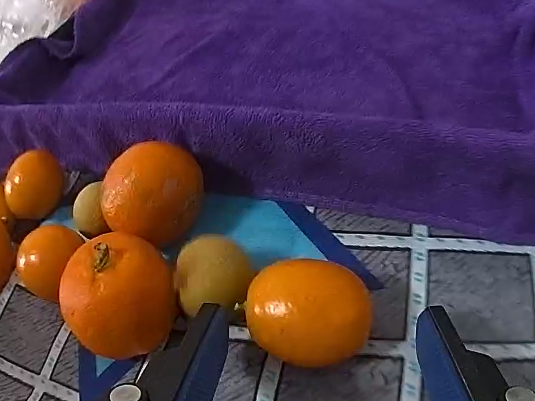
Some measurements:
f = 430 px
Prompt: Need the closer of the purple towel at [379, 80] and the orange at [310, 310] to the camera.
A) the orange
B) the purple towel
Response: A

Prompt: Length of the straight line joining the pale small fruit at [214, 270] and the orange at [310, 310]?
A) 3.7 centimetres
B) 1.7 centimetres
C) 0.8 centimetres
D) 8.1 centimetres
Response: A

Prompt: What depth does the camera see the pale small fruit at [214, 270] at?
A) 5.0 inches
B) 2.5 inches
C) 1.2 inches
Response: A

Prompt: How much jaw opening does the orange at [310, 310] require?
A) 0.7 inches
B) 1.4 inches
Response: B

